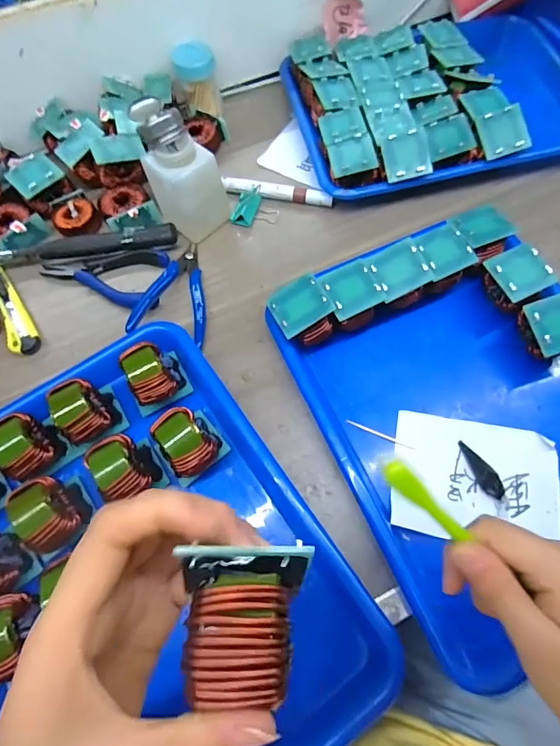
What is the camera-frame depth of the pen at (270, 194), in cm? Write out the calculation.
Opposite edges: (223, 184), (332, 200)
Physical size across the line of sight ≈ 11.9 cm
Apparent size = √((332 − 223)² + (200 − 184)²) = 110 px
Focal length ≈ 430 px
Distance from the camera = focal length × physical size / apparent size = 430 × 11.9 / 110 = 46.5 cm
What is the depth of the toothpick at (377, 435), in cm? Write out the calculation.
Opposite edges: (346, 421), (416, 450)
Physical size across the line of sight ≈ 6.3 cm
Apparent size = √((416 − 346)² + (450 − 421)²) = 76 px
Distance from the camera = focal length × physical size / apparent size = 430 × 6.3 / 76 = 35.6 cm
